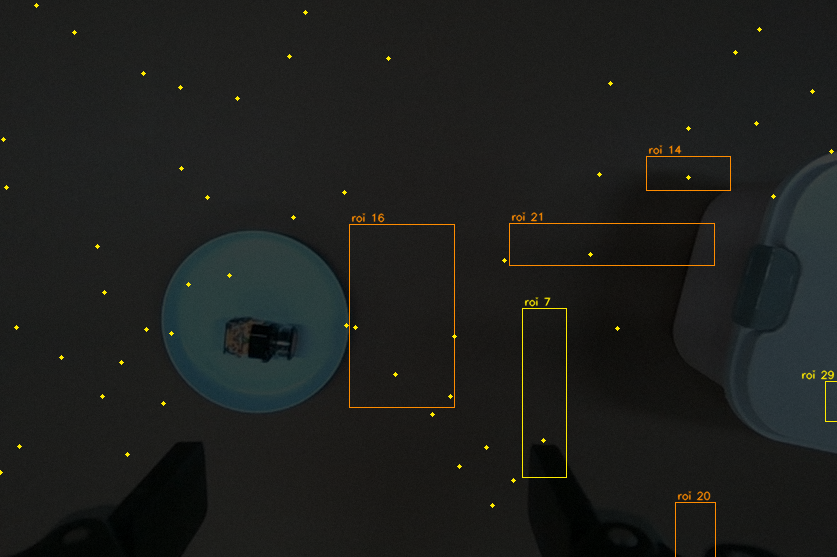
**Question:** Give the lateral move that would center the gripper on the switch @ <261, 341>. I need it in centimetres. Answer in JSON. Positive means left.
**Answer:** {"left_cm": 13}

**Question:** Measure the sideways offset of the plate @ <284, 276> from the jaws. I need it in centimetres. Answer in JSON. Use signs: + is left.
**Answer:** {"left_cm": 11}

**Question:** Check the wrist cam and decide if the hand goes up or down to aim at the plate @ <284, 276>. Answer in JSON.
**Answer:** {"answer": "up"}

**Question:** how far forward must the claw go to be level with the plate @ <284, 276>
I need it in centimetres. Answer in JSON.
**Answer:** {"answer_cm": 40}

